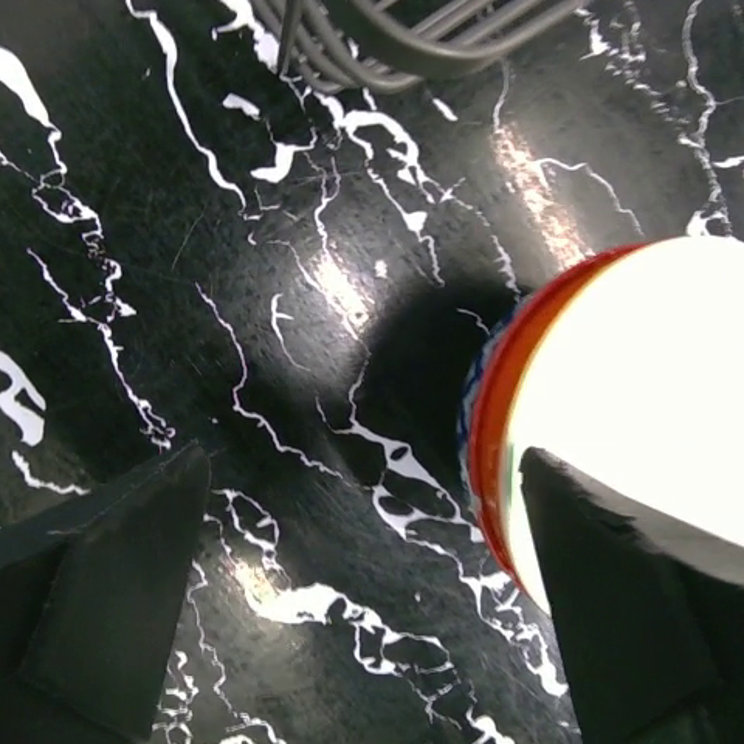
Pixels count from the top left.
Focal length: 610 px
the dish rack at (377,45) depth along approach from the fingertips: 1.4 centimeters.
